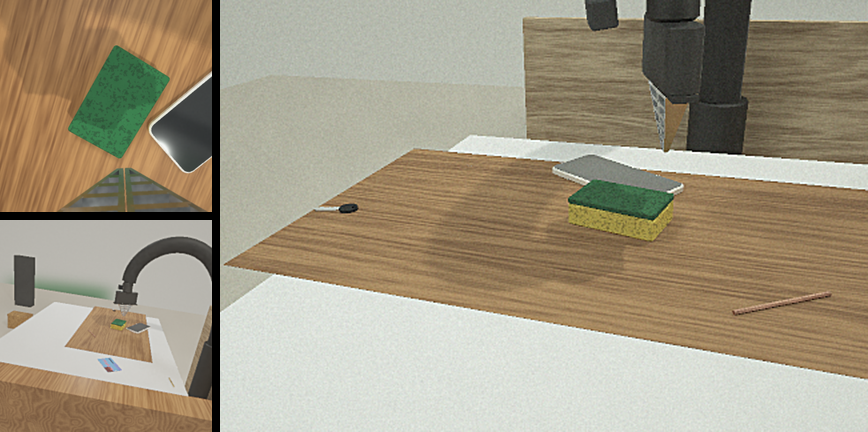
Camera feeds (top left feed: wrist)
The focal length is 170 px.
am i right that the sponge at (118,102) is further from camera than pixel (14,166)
No.

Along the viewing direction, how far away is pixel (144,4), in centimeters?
Approx. 16.8 centimeters.

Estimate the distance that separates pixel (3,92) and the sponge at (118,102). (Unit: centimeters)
Approx. 12.2 centimeters.

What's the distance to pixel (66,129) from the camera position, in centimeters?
Approx. 19.1 centimeters.

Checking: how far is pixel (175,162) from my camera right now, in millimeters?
Approx. 180 millimeters.

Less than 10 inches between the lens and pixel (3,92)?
Yes.

